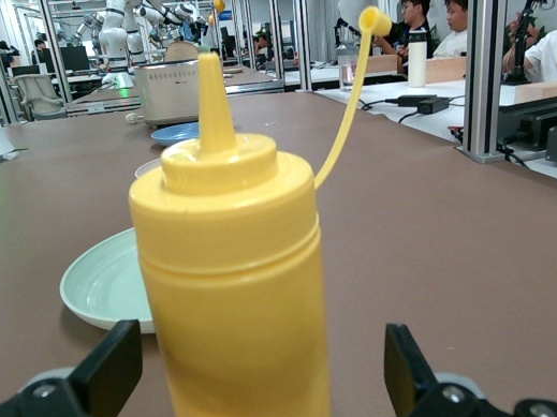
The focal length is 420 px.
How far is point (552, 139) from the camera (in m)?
0.630
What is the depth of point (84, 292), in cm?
36.0
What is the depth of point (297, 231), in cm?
12.5
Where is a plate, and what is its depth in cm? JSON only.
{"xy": [102, 284], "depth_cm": 38.0}
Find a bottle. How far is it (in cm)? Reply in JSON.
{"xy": [225, 217], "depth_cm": 11.4}
